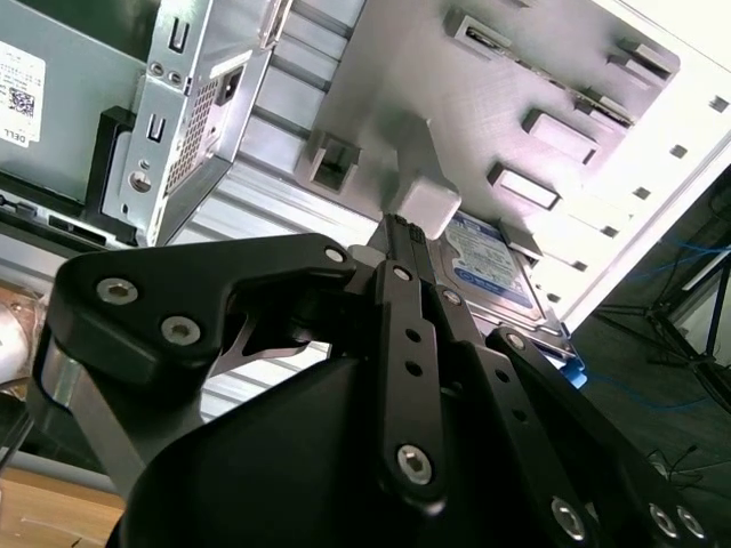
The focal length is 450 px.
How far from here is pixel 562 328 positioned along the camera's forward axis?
0.285m

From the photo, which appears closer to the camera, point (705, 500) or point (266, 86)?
point (266, 86)

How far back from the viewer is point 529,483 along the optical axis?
69mm

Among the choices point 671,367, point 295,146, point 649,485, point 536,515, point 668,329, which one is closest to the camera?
point 536,515

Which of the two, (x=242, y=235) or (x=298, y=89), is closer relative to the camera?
(x=298, y=89)

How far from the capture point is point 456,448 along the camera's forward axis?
8.1 cm

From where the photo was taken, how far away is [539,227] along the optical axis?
387 mm

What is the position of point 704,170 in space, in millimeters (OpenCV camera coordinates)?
(275, -82, 362)

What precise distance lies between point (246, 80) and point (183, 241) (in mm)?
163

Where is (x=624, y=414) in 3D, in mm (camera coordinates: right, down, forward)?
(970, 537, 1672)

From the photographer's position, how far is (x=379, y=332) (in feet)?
0.307

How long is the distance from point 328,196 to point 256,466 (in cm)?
33.5

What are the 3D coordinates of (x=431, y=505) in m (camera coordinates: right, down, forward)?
(0.009, 0.031, 0.060)

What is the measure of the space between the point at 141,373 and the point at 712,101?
420 mm

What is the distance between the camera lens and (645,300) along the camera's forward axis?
1.412m

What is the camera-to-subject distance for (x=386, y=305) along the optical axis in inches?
4.05

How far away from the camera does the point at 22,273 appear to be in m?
0.434

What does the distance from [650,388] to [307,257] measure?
1858 mm

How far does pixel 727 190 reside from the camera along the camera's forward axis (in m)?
1.210

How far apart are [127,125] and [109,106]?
1.7 cm

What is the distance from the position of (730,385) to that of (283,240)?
1.304m

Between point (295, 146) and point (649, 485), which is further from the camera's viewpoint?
point (295, 146)

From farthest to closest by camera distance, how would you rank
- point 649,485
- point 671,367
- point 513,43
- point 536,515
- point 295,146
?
point 671,367 > point 295,146 > point 513,43 > point 649,485 > point 536,515
